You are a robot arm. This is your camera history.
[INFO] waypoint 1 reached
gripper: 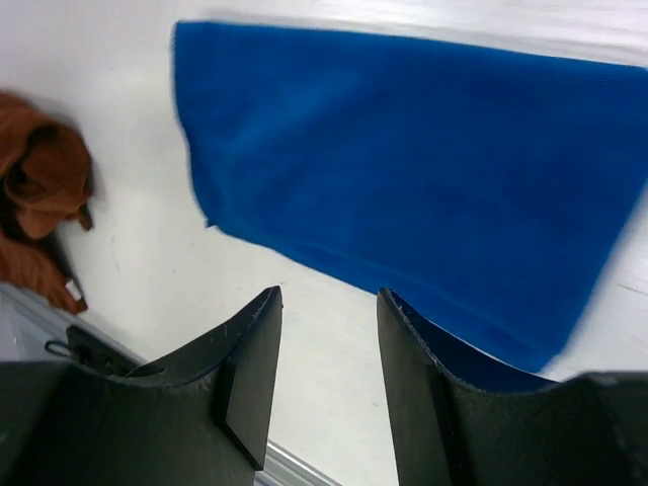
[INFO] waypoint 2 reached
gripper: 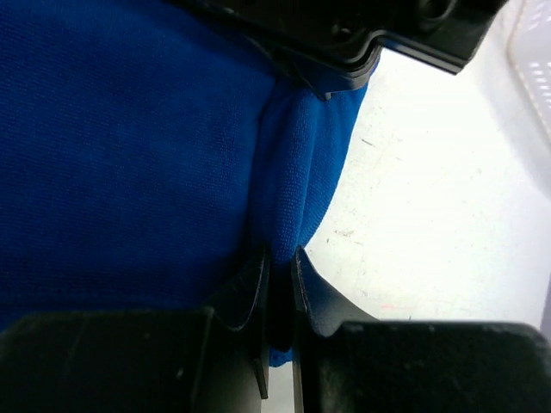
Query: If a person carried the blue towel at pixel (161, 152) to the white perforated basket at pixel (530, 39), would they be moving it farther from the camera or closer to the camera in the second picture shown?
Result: Farther.
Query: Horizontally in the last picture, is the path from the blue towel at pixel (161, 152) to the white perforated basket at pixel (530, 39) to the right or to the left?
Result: Right.
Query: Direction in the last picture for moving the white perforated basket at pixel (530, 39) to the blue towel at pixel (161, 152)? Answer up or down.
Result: Down.
